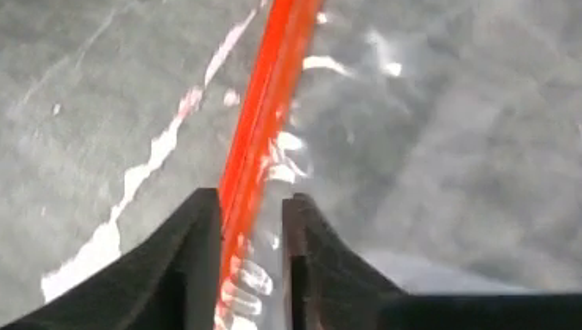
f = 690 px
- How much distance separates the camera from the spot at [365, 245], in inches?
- 8.0in
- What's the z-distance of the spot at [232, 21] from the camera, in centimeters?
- 19.1cm
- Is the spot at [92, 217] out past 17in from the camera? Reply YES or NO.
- NO
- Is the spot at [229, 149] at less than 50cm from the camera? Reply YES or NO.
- YES
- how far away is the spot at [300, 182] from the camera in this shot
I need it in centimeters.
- 20.0cm
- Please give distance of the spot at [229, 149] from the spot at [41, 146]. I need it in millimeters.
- 57mm
